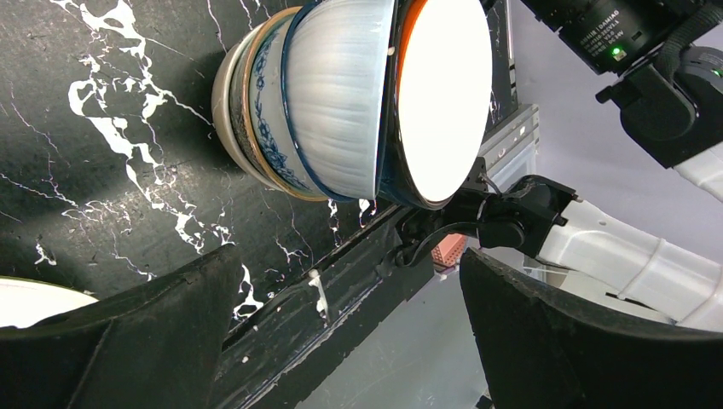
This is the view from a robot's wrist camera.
Depth check: which is nearer the camera, pixel (559,125) or pixel (373,165)? -> The nearer one is pixel (373,165).
What's the z-distance of pixel (536,95) from the camera in centimeters? Roughly is fine. -> 63 centimetres.
Which is nearest the camera out of pixel (272,367) and pixel (435,392)? -> Pixel (272,367), by the look of it.
